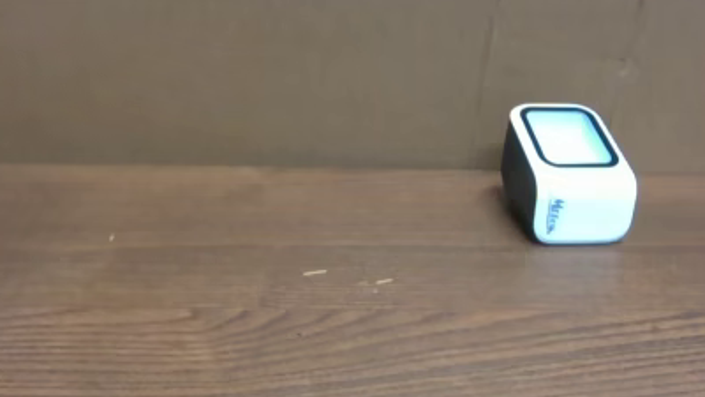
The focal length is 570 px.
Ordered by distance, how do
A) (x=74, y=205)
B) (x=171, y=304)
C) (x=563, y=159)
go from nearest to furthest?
(x=171, y=304)
(x=563, y=159)
(x=74, y=205)

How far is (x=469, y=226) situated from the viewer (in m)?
0.52

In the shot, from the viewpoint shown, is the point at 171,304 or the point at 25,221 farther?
the point at 25,221

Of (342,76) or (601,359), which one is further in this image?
(342,76)

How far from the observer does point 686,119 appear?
0.63m

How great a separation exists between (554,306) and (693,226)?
0.709ft

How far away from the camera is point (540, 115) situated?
53.1cm

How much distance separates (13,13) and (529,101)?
1.714 feet

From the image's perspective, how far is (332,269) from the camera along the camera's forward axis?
1.468 feet

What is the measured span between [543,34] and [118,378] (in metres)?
0.49

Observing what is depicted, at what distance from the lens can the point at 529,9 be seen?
57.2cm

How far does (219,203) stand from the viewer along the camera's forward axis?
536 mm

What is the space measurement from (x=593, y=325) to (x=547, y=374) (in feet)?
0.23

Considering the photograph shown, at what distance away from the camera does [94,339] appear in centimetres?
36.1

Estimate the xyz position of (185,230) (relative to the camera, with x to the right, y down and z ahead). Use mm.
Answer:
(-143, 28, 490)

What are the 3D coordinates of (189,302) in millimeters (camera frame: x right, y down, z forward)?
(-116, 74, 400)

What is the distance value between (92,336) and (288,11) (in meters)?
0.35

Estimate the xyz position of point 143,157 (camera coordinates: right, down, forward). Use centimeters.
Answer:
(-22.8, -4.4, 62.3)

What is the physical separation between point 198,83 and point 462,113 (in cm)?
27.7

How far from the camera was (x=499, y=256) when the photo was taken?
0.47 m

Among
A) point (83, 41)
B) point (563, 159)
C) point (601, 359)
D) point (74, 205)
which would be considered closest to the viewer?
point (601, 359)

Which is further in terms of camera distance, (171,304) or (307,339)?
(171,304)

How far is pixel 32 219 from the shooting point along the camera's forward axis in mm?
497
